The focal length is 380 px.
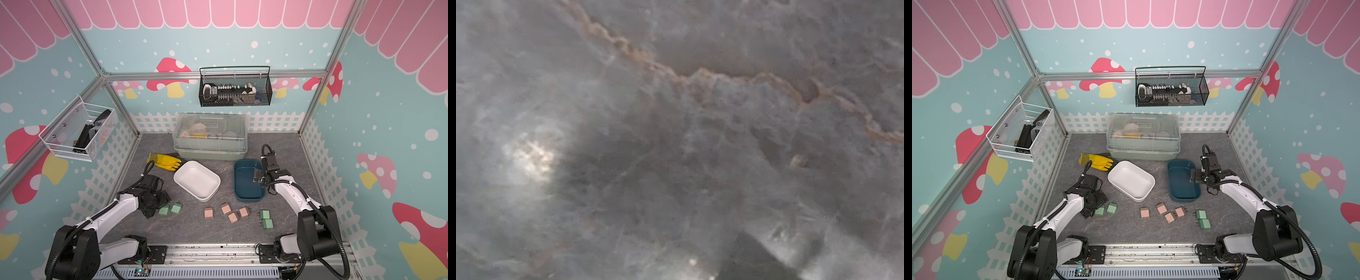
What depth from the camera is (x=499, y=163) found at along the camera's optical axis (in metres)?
0.096

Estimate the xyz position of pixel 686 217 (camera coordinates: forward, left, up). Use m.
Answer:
(0.099, -0.002, -0.019)

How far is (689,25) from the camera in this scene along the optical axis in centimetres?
8.7

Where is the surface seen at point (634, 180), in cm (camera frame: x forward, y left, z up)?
(9.7, 1.0, -0.9)

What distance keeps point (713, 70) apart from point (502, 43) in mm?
45

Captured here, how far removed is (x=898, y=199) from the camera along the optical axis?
0.095m

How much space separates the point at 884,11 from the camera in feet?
0.276

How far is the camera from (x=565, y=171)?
0.096 metres

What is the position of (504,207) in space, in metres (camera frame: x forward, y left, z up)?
(0.099, 0.040, -0.015)

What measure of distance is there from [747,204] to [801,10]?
0.046 meters

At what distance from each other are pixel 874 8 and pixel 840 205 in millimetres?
47

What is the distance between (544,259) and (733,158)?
0.174 ft

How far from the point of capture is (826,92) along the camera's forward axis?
89 mm

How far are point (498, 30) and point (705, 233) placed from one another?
6.3 centimetres

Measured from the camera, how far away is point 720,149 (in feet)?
0.308

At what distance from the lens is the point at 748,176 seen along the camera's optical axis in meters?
0.095

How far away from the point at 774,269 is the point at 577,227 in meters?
0.052

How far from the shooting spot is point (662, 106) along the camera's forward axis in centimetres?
9.2
